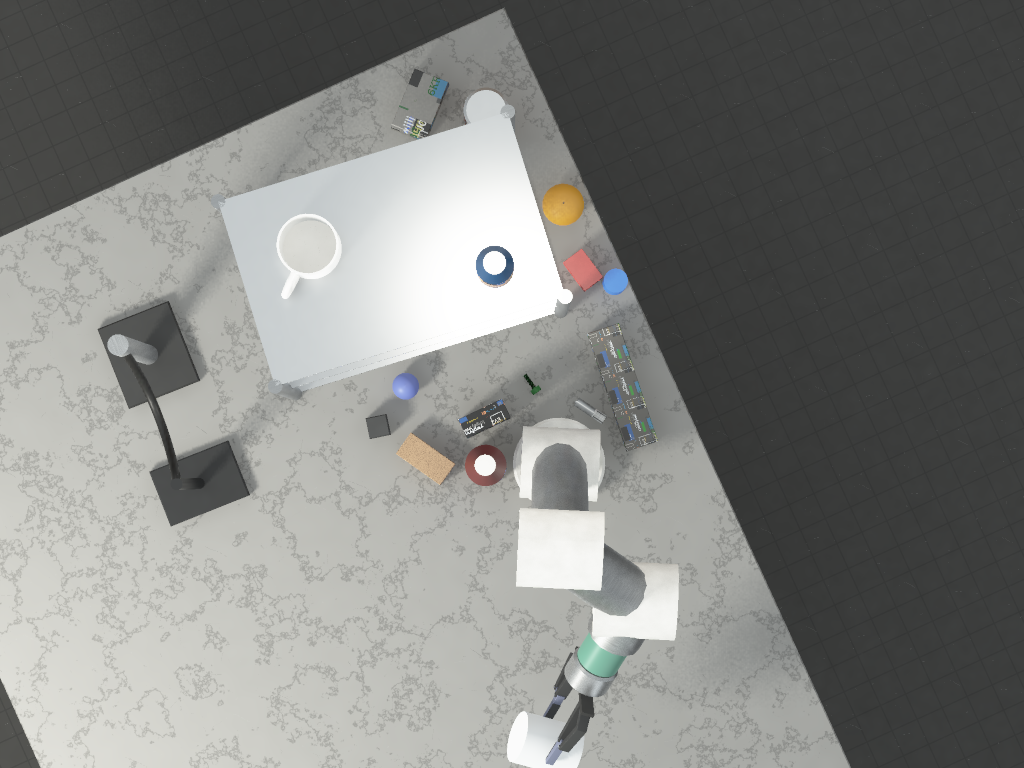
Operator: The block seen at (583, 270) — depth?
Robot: About 4.92 meters.
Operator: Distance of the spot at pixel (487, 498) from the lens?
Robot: About 4.94 meters.
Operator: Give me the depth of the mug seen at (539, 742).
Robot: About 4.68 meters.
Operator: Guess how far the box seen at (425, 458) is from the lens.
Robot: About 4.91 meters.
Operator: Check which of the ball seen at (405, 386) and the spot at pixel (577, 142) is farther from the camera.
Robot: The spot at pixel (577, 142).
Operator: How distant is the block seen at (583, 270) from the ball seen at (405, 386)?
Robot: About 0.31 meters.
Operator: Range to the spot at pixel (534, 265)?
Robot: About 4.52 meters.
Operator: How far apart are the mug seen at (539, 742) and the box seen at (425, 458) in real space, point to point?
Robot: About 0.49 meters.
